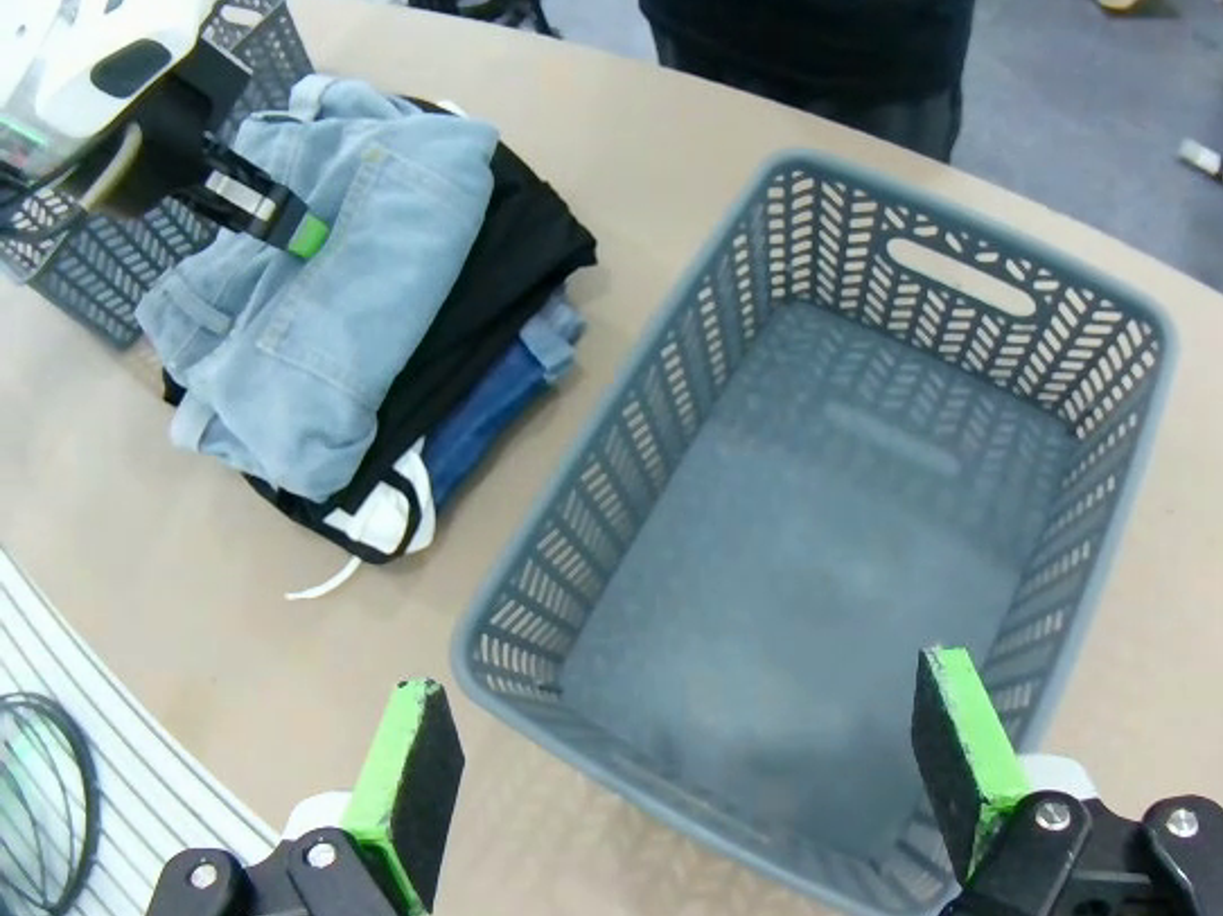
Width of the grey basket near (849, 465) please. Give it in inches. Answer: Maybe 8.7 inches.
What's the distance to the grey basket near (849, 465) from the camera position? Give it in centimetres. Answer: I'd say 46.1 centimetres.
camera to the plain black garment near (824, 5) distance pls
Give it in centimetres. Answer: Looks like 61.7 centimetres.
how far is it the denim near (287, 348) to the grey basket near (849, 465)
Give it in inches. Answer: Roughly 12.4 inches.
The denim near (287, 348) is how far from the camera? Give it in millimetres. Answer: 388 millimetres from the camera.
